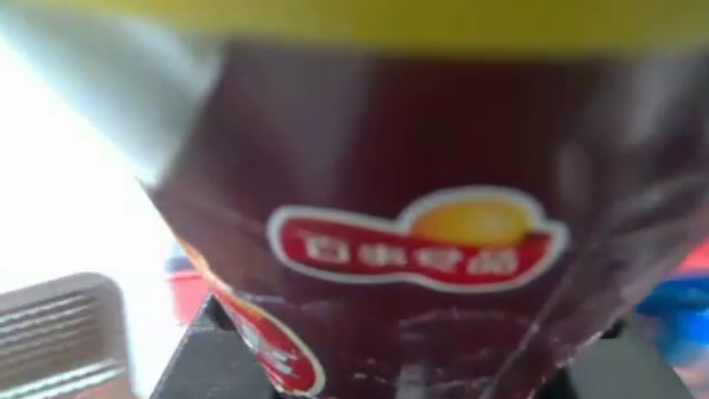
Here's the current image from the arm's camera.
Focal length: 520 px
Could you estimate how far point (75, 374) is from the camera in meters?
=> about 0.404 m
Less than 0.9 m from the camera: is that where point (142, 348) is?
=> yep
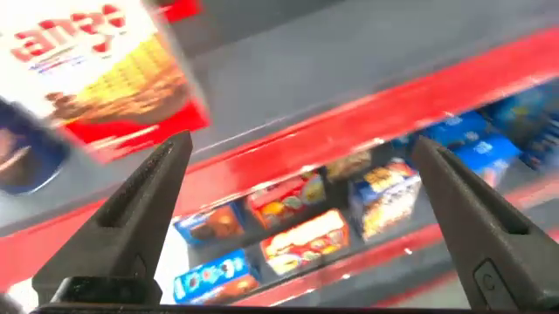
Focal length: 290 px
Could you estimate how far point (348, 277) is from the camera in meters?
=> about 0.586 m
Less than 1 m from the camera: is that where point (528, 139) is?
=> yep
